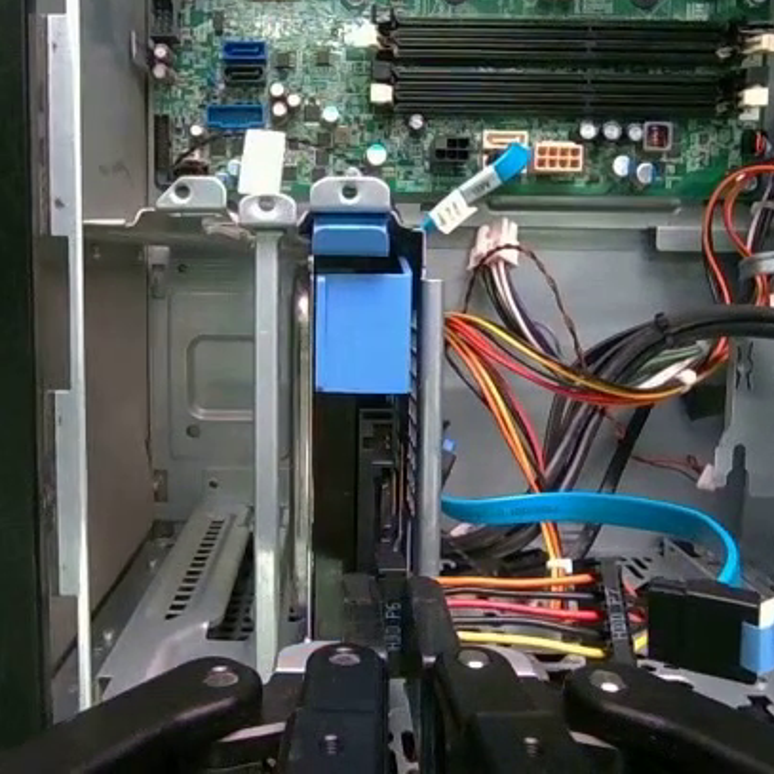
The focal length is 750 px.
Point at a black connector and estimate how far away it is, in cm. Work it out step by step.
Pixel: (698, 617)
Opposite edges: (695, 670), (703, 581)
Size in the image = sqrt((703 - 695)**2 + (670 - 581)**2) = 89 px
True size ~ 1.5 cm
Depth = focal length * true size / size in the image = 750 * 1.5 / 89 = 12.6 cm
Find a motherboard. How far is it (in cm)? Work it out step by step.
Pixel: (415, 18)
Opposite edges: (149, 26), (765, 33)
Size in the image = sqrt((765 - 149)**2 + (33 - 26)**2) = 616 px
True size ~ 23.5 cm
Depth = focal length * true size / size in the image = 750 * 23.5 / 616 = 28.6 cm
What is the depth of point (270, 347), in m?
0.169
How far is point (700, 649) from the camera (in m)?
0.121
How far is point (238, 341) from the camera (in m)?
0.322
